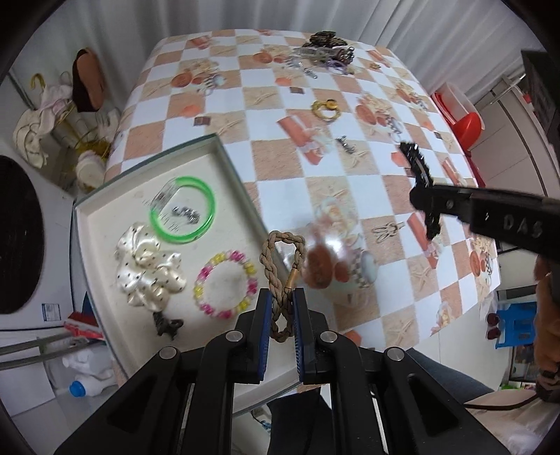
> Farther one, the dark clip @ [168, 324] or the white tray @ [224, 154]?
the white tray
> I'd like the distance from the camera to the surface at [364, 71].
38.7 centimetres
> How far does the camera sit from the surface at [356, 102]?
34.1 centimetres
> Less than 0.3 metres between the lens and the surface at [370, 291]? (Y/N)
Y
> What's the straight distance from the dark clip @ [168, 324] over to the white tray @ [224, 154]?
19.4 centimetres
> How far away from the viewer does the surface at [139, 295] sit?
16.8 centimetres
